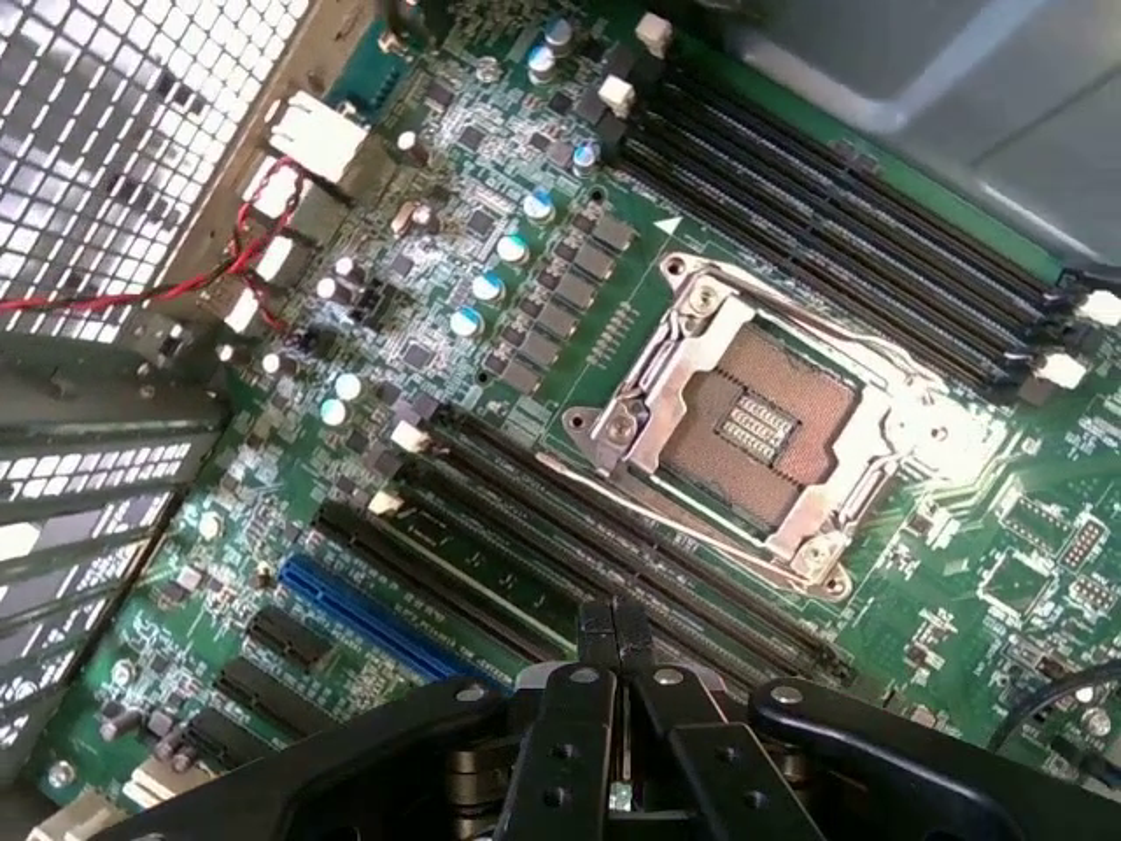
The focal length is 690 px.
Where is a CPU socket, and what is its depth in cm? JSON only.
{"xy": [761, 424], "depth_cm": 20.9}
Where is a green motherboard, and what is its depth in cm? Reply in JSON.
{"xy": [987, 577], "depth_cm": 20.6}
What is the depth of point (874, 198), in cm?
20.2
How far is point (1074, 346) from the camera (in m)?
0.187
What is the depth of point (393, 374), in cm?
21.8
